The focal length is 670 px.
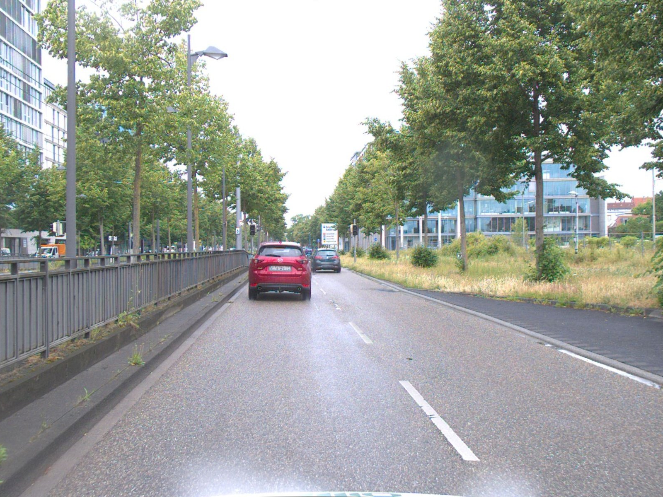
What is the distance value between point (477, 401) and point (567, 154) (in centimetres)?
1650

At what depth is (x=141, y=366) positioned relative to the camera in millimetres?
7775

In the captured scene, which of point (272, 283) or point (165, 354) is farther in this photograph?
point (272, 283)

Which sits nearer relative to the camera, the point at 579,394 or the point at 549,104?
the point at 579,394

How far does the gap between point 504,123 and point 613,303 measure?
9015mm

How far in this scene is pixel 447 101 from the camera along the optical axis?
971 inches

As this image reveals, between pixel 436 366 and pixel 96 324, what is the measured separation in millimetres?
4348

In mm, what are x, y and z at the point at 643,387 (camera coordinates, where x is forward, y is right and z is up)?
(7616, 3497, -1491)

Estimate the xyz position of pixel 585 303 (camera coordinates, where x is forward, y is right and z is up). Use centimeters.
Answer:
(1574, 591, -121)

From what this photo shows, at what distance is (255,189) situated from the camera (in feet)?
165

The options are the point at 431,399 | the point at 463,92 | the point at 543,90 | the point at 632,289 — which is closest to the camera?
the point at 431,399

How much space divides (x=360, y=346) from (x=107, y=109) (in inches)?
225

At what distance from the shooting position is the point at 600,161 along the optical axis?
23.0 meters

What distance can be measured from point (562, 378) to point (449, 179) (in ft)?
86.0

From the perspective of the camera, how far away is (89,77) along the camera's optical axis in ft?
44.6

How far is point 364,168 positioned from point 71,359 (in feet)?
189

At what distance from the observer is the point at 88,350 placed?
24.3 feet

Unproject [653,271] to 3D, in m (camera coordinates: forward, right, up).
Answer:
(14.11, 6.69, -0.46)

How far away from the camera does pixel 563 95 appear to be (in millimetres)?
20713

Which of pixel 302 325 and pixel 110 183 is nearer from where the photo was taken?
pixel 302 325

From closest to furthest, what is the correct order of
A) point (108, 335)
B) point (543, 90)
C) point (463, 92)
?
point (108, 335)
point (463, 92)
point (543, 90)

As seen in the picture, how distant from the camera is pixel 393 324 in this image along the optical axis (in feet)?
44.3

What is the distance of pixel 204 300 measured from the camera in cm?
1734
